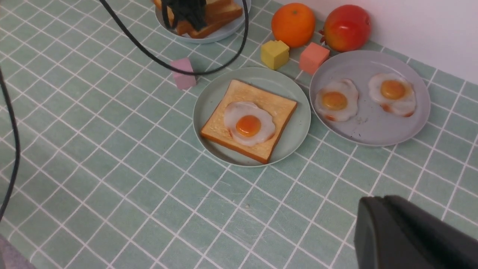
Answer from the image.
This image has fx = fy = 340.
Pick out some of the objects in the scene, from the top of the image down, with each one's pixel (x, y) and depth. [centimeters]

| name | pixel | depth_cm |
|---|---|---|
| bread slice | [223, 16] | 62.3 |
| orange fruit | [293, 24] | 57.8 |
| light blue plate | [229, 29] | 64.3 |
| yellow cube | [275, 54] | 57.0 |
| purple pink cube | [314, 55] | 56.5 |
| purple pink cube | [183, 82] | 57.5 |
| fried egg | [396, 95] | 54.6 |
| fried egg | [337, 101] | 54.4 |
| bread slice | [281, 109] | 53.3 |
| fried egg | [249, 124] | 51.4 |
| gray plate | [372, 126] | 52.9 |
| green plate | [295, 132] | 52.9 |

